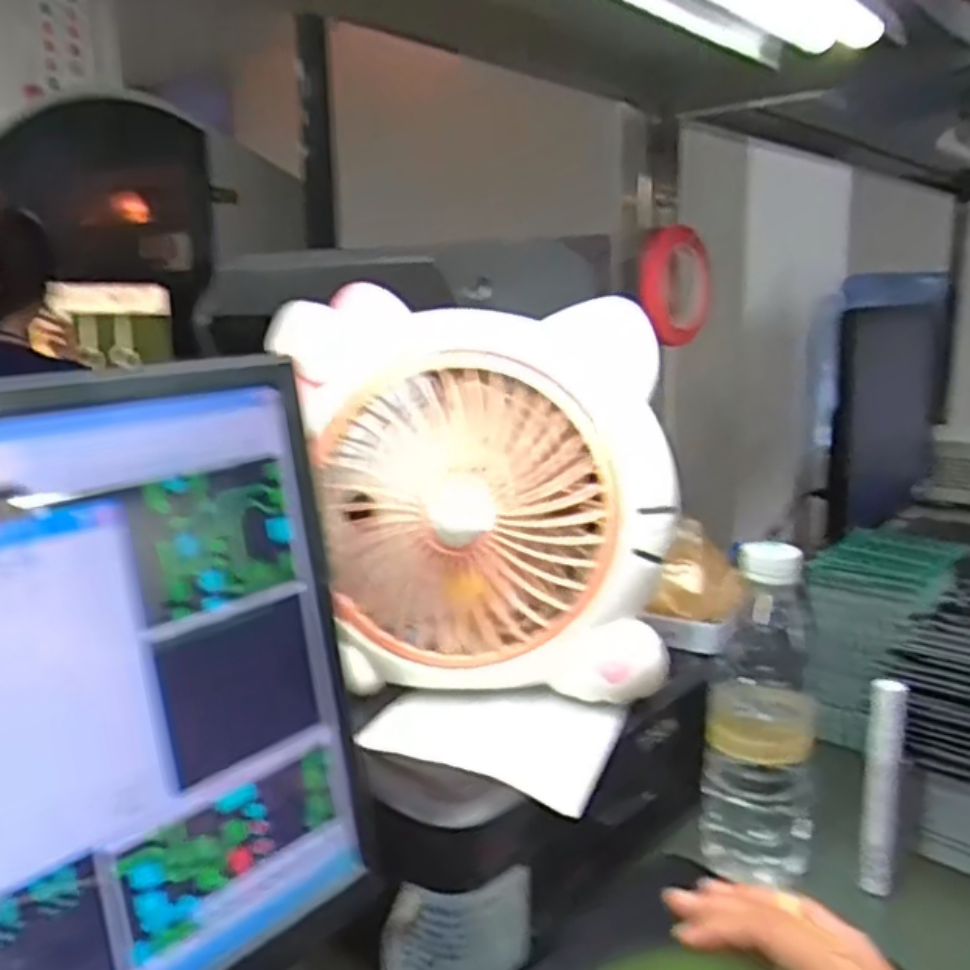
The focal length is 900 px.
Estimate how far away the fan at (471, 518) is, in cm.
57.1
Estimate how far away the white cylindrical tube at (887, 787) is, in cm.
57.7
